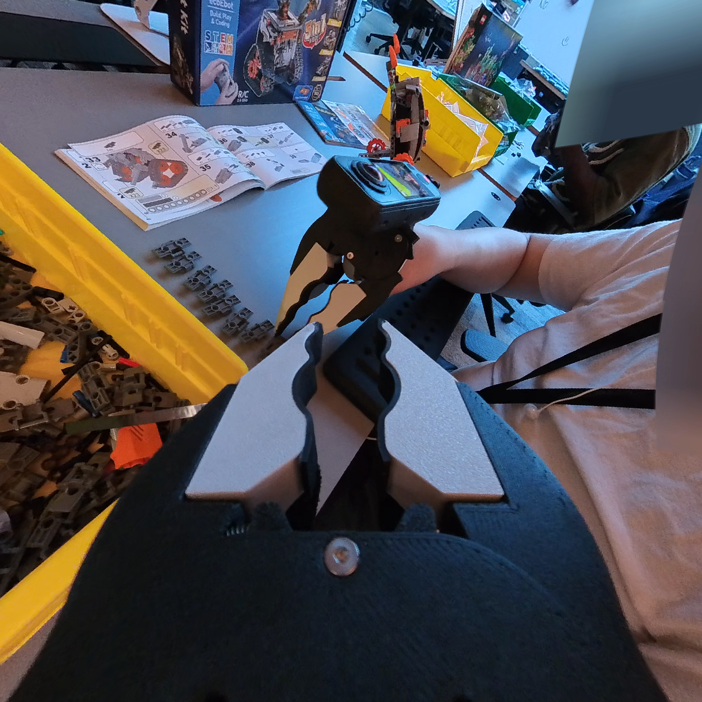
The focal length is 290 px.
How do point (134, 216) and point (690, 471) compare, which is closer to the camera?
I'd say point (690, 471).
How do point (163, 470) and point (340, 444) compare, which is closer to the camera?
I'd say point (163, 470).
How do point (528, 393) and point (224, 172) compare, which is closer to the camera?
I'd say point (528, 393).
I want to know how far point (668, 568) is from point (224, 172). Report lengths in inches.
Roughly 21.6 inches in a straight line.
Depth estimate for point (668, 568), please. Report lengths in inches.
Close to 7.5 inches.
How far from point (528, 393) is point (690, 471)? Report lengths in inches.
Estimated: 4.8 inches.
